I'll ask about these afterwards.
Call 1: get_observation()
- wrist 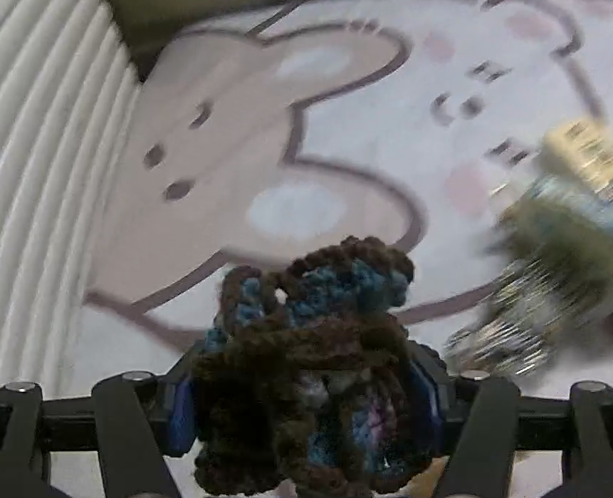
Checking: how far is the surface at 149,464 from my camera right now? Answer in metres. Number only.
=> 0.066
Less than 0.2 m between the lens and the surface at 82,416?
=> yes
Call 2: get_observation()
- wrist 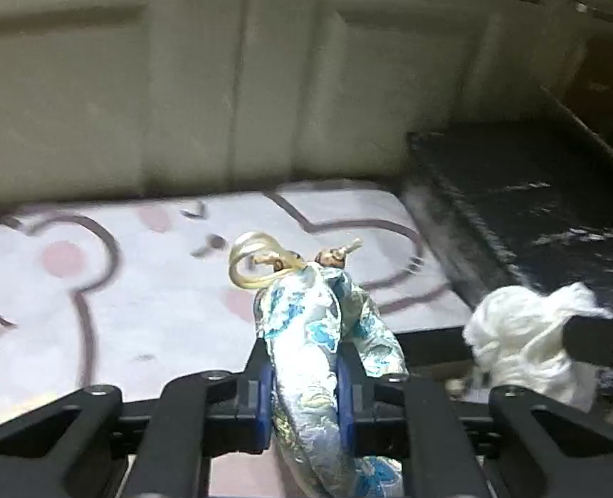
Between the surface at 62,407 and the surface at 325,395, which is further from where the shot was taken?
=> surface at 325,395
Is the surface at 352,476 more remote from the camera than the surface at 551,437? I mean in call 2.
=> yes
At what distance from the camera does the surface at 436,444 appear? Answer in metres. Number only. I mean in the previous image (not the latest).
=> 0.087
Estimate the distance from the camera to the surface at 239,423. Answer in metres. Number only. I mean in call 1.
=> 0.105
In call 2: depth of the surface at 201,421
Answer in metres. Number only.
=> 0.081
